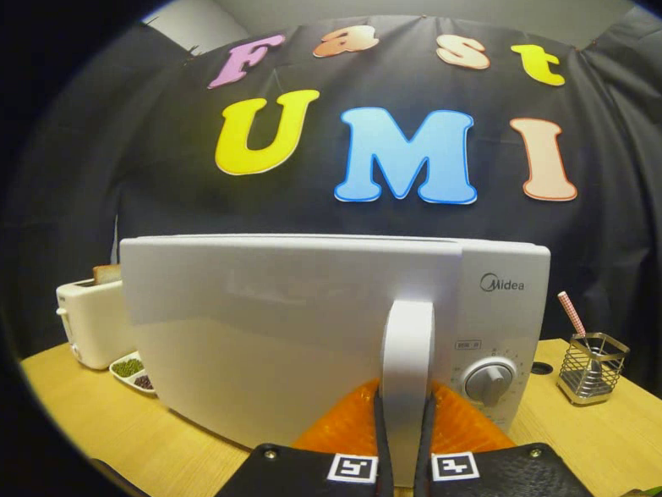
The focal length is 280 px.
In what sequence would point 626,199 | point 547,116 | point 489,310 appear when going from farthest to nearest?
point 547,116 > point 626,199 > point 489,310

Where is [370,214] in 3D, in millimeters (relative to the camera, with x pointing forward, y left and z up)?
(633, -89, 90)

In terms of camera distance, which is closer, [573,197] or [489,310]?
[489,310]

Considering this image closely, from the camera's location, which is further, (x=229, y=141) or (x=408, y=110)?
(x=229, y=141)

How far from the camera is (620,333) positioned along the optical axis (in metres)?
0.381

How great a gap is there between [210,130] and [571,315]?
1.073m

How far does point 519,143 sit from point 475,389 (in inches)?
27.84

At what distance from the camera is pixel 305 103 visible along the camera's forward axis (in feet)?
2.303

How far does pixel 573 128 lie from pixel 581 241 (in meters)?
0.413

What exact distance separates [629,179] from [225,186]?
3.692ft

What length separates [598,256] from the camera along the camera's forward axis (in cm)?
46.0

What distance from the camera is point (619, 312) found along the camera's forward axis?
0.395 m

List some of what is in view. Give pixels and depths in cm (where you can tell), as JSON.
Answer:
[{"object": "white microwave", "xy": [502, 296], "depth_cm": 14.7}, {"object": "round dial", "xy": [489, 381], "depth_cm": 13.9}, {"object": "wire holder", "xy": [593, 368]}, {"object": "white toaster", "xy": [92, 322]}, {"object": "wooden table", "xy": [126, 440]}]

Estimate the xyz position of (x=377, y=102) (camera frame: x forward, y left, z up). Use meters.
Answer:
(0.654, -0.095, 0.461)

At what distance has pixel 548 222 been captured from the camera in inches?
20.49

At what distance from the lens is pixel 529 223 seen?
535 millimetres

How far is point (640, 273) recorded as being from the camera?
1.165ft

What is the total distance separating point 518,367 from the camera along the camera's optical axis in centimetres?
14.3
